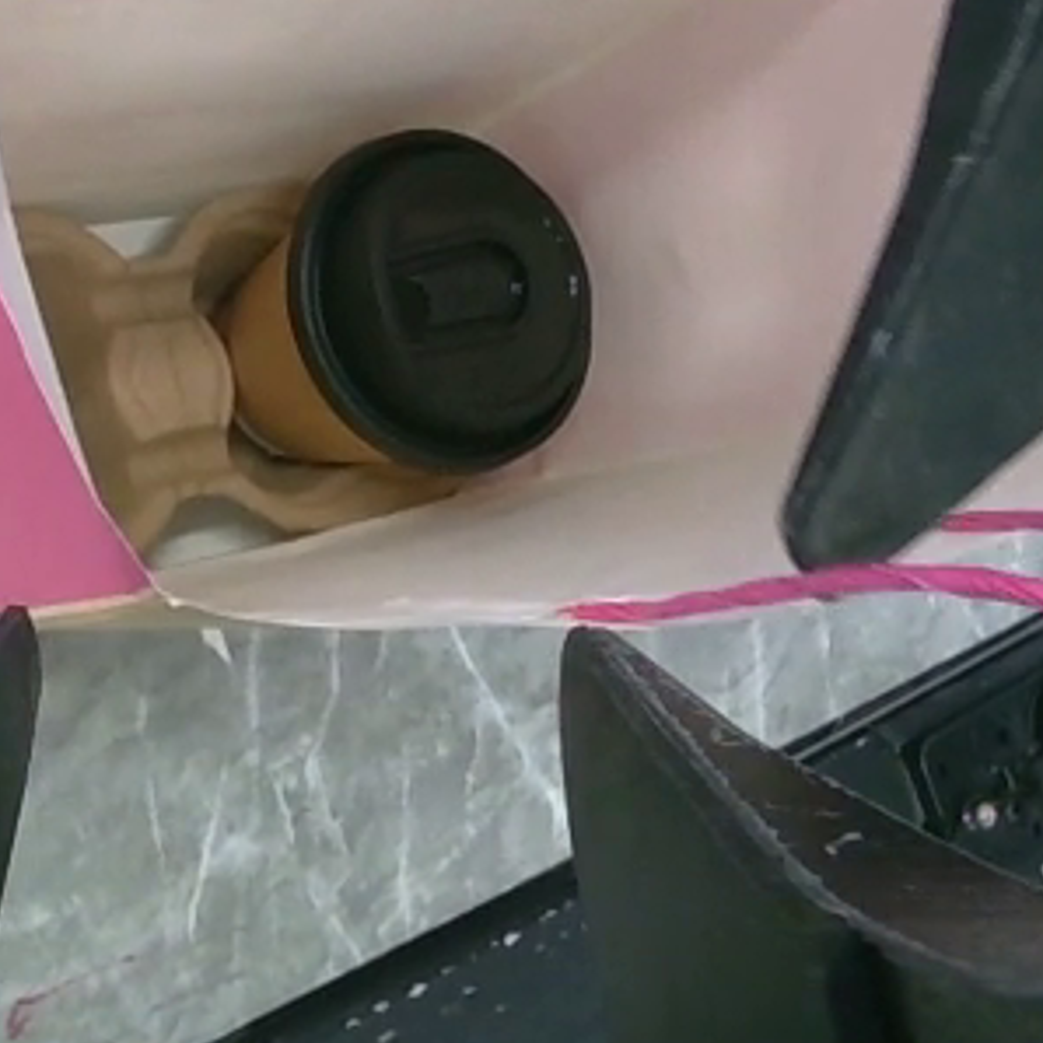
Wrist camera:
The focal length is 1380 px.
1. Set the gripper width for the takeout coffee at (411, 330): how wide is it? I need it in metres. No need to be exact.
~0.10 metres.
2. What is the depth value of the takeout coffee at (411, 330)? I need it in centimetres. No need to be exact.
~34 centimetres.
